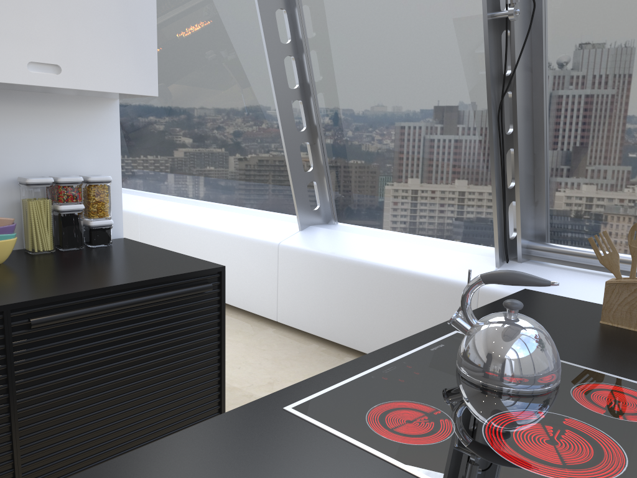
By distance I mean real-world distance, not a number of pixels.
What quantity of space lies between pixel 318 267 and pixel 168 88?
8.19ft

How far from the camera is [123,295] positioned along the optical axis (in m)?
1.89

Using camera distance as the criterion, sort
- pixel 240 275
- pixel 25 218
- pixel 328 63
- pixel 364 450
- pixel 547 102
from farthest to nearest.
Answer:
1. pixel 240 275
2. pixel 328 63
3. pixel 547 102
4. pixel 25 218
5. pixel 364 450

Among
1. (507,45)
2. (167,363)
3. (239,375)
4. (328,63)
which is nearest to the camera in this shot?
(167,363)

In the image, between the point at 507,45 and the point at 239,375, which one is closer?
the point at 507,45

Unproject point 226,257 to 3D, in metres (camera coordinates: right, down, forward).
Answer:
(-0.73, 0.14, 4.34)

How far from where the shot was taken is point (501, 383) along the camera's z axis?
113 cm

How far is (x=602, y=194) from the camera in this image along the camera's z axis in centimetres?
279

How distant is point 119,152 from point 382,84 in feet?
5.45

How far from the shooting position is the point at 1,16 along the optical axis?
1907mm

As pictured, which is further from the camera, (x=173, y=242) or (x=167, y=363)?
(x=173, y=242)

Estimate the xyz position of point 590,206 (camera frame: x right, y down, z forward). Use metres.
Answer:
(1.41, -0.17, 2.85)

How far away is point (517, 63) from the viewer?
2602mm

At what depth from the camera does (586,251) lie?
283 centimetres

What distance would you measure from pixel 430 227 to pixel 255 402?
272 centimetres

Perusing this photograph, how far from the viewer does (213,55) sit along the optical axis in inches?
174

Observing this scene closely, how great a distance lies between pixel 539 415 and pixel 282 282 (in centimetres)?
297

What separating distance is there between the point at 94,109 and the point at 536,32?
2130mm

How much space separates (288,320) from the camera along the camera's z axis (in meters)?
3.91

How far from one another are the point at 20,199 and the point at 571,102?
2.59 metres

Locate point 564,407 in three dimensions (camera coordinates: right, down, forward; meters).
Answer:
(0.48, 0.33, 1.07)

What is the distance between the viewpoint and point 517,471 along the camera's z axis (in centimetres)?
85

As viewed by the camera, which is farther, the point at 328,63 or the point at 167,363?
the point at 328,63
